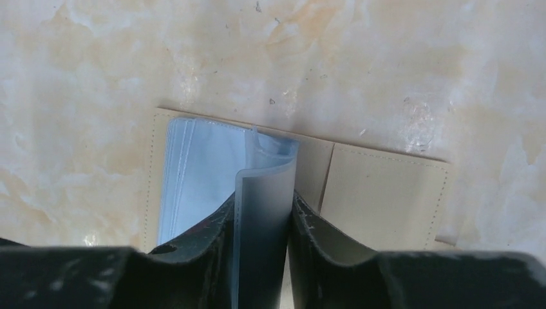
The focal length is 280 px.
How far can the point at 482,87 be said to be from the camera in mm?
126

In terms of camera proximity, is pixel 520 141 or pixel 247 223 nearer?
pixel 247 223

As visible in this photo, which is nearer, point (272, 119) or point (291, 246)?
point (291, 246)

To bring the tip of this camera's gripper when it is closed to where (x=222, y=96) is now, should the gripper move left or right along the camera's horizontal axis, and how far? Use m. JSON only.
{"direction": "left", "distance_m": 0.023}

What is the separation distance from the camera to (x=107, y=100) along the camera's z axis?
161mm

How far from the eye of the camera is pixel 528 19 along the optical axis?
118 mm

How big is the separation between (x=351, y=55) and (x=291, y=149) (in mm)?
54

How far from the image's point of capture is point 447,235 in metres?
0.141

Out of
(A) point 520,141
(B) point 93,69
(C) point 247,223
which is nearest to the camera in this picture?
(C) point 247,223

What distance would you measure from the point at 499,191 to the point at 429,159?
36 mm

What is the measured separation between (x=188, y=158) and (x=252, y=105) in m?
0.047

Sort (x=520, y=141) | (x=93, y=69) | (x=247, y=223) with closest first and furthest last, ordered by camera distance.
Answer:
(x=247, y=223), (x=520, y=141), (x=93, y=69)

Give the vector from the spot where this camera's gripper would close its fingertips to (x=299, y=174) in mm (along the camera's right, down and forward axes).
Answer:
(18, -11, 0)

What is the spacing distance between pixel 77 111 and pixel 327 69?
0.487ft

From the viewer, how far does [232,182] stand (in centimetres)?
15.4

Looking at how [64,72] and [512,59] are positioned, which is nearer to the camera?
[512,59]

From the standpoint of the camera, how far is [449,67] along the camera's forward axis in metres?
0.126

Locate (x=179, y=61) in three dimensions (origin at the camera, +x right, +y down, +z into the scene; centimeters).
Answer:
(-5.0, -5.1, 14.9)

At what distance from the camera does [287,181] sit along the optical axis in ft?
0.367

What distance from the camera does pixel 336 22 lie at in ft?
0.431

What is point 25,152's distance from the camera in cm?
18.0

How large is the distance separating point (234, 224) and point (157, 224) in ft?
0.302

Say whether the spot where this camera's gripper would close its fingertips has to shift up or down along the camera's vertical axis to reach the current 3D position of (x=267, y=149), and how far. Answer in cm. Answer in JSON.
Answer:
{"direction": "up", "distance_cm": 2.4}

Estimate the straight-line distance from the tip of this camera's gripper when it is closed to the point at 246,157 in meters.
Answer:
0.022

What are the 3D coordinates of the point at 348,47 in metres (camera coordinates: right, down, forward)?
(0.036, -0.052, 0.133)

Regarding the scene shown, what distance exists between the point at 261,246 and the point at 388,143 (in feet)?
0.262

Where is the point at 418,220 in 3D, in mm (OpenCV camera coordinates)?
(75, 33, 143)
